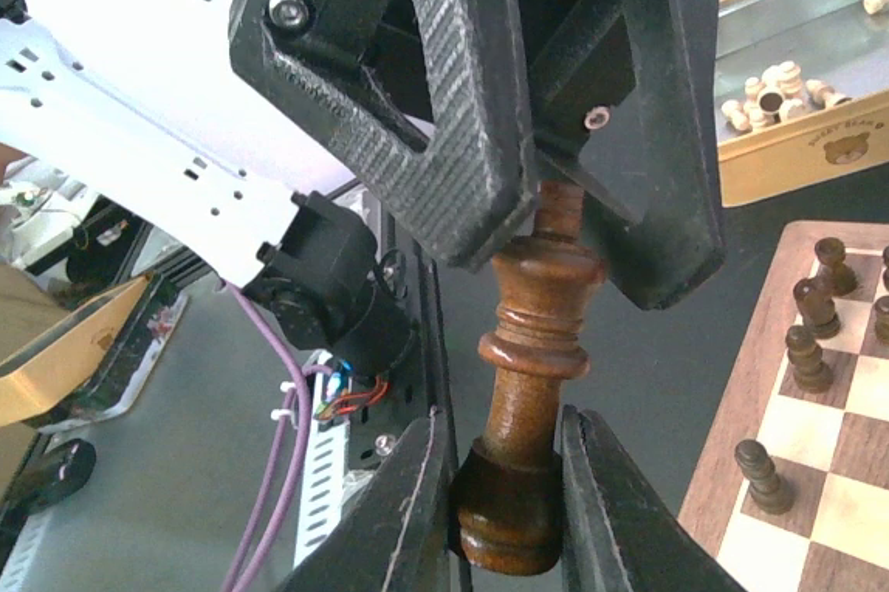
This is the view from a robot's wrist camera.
To grasp the board near (883, 454), the jaws have to slide right.
To reach the dark brown pawn near (773, 496), the hand has to go right.
Along the tool axis, the dark brown pawn near (773, 496) sits beyond the tool tip by 11.5 cm.
The distance between the lens and the board near (883, 454) is 25.9 cm.
